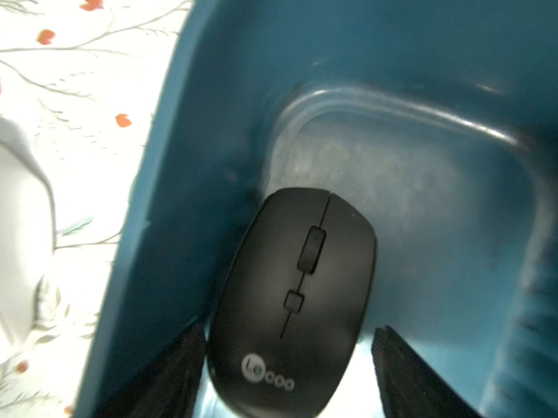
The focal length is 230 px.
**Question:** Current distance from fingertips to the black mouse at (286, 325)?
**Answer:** Close to 14 mm.

